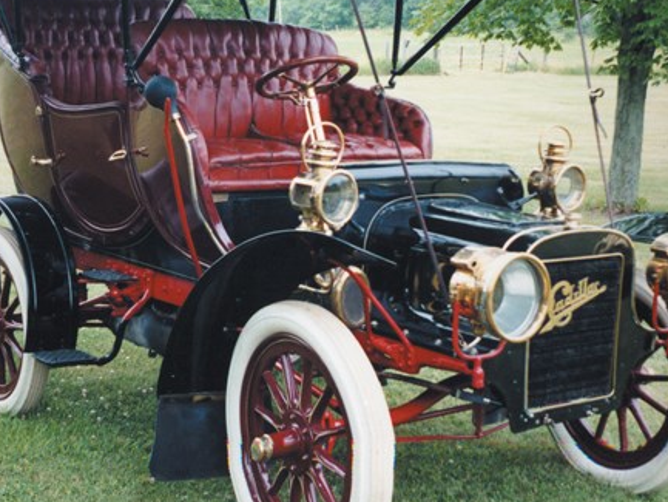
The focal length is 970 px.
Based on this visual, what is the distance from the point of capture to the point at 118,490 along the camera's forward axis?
2.80 meters

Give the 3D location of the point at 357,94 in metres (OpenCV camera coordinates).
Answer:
(0.09, -0.59, 3.66)

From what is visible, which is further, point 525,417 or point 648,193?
point 648,193

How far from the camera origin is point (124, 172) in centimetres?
295

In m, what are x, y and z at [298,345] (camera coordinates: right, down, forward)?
(-0.09, 0.22, 2.34)

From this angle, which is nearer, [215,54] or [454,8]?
[215,54]

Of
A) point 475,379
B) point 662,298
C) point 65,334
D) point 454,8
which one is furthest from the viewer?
point 454,8

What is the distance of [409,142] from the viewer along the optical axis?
11.2ft

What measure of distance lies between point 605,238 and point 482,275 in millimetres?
488

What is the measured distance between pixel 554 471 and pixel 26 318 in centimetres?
170

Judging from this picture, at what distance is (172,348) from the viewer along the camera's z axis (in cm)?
255

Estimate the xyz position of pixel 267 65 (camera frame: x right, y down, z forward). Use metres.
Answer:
(-0.25, -0.69, 3.57)

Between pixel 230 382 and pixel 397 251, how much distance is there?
0.56m

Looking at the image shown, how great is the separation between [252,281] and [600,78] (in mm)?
4892

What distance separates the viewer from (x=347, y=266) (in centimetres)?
233

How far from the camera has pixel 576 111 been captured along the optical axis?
19.4 ft

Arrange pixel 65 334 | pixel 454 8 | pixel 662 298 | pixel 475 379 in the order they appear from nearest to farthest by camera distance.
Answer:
pixel 475 379, pixel 662 298, pixel 65 334, pixel 454 8

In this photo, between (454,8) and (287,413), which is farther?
(454,8)

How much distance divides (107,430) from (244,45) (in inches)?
56.9

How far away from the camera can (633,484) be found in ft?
9.45

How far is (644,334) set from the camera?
2.57 meters

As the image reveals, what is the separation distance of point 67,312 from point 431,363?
1.28 metres

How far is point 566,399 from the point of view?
242 cm
